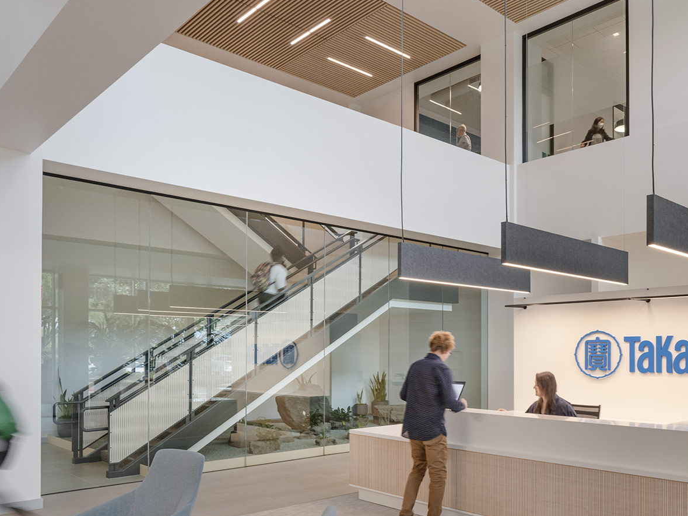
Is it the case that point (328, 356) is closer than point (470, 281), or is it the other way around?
point (470, 281)

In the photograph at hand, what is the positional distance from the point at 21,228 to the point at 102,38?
3.13 meters

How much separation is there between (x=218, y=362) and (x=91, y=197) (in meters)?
2.47

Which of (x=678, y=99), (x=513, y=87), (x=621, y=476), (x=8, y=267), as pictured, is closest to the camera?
(x=621, y=476)

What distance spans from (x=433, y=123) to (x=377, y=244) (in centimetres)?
394

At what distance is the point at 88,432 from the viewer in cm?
694

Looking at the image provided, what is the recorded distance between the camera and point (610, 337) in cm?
790

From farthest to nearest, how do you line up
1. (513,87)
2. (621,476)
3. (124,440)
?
1. (513,87)
2. (124,440)
3. (621,476)

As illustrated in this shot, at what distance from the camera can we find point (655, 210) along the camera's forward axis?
13.5 feet

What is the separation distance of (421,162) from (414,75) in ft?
14.2

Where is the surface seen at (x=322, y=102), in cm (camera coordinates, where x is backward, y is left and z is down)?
(-851, 27, -207)

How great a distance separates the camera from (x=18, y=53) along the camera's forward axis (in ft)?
13.8

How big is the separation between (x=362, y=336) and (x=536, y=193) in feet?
13.4

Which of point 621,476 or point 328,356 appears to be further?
point 328,356

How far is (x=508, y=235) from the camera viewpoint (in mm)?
5023

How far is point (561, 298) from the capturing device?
27.9ft

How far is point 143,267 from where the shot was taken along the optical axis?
747 centimetres

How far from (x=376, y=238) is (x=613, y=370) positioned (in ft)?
13.4

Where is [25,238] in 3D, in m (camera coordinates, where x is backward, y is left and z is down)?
(-6.23, 3.00, -0.18)

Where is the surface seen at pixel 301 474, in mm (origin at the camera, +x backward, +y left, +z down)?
(-7650, 508, 2661)

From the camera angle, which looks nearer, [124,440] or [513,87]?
[124,440]

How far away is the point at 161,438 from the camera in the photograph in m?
7.51

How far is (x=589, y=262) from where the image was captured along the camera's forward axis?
6.29 meters
